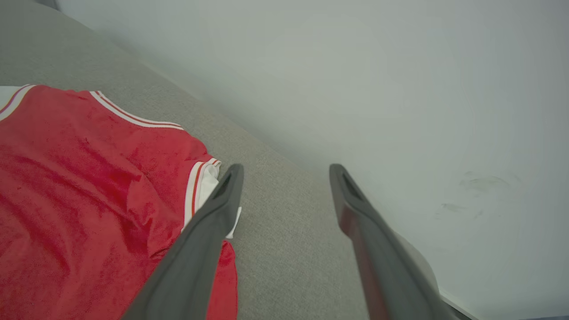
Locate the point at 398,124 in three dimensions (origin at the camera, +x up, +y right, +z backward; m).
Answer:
(0.073, 0.246, -0.457)

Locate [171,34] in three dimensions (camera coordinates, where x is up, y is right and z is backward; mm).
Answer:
(327, -295, -561)

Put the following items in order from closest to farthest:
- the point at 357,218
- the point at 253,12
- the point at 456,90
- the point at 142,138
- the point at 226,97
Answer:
the point at 357,218
the point at 142,138
the point at 456,90
the point at 253,12
the point at 226,97

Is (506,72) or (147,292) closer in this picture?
(147,292)

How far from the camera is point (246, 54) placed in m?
0.505

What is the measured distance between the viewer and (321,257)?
0.323 metres

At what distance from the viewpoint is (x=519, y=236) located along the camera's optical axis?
483 millimetres

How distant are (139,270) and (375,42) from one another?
49.1cm

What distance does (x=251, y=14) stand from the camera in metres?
0.450

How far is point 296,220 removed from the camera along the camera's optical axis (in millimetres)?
344

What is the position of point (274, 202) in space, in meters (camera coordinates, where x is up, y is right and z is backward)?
(-0.071, -0.013, -0.350)

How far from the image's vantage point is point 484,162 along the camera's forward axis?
42.8cm

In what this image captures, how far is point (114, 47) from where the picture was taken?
17.53 inches

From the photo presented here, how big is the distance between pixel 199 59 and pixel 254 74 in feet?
0.545

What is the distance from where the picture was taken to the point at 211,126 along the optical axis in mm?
405

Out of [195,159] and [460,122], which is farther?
[460,122]

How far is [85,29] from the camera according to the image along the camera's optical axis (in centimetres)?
44.8

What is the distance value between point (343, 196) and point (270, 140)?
55.4cm

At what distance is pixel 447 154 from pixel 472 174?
2.80 inches

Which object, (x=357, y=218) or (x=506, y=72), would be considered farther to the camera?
(x=506, y=72)

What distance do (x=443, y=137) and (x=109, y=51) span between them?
0.709 meters

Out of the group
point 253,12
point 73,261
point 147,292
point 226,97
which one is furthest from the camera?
point 226,97

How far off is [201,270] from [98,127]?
1.157ft
